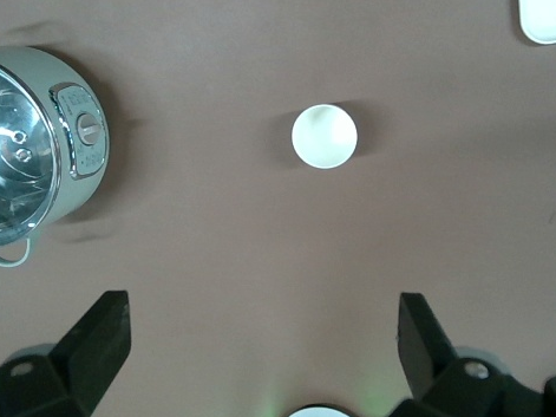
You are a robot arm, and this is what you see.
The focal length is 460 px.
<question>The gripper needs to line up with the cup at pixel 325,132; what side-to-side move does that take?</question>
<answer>I'd say 5.0 centimeters to the right.</answer>
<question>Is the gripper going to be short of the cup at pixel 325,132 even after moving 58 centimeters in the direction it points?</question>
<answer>No.</answer>
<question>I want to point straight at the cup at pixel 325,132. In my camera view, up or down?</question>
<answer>Up, toward the cup at pixel 325,132.</answer>
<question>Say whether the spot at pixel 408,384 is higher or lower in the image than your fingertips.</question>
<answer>In the image, the spot at pixel 408,384 appears lower than the fingertips.</answer>
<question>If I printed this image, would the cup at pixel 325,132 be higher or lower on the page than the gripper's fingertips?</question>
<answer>In the image, the cup at pixel 325,132 appears higher than the gripper's fingertips.</answer>
